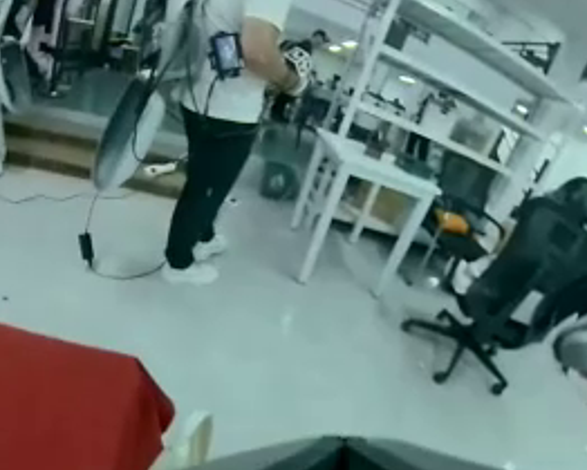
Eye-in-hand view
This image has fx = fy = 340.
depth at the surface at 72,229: 1.68 meters.
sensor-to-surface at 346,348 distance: 1.52 meters.
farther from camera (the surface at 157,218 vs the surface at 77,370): The surface at 157,218.
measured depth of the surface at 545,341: 2.19 meters.
